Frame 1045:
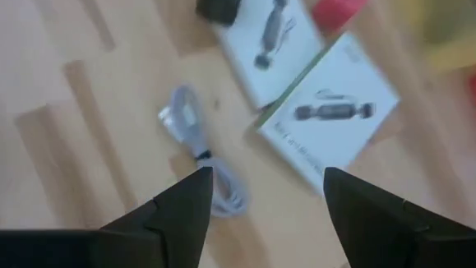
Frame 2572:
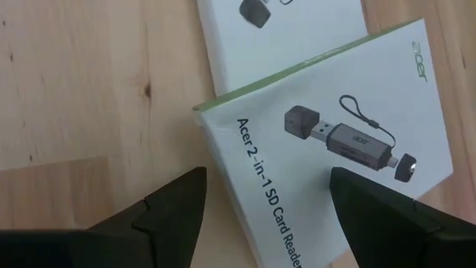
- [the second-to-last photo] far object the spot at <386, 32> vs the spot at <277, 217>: the spot at <386, 32>
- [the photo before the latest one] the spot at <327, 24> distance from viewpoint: 256 mm
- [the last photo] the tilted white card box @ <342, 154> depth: 108 mm
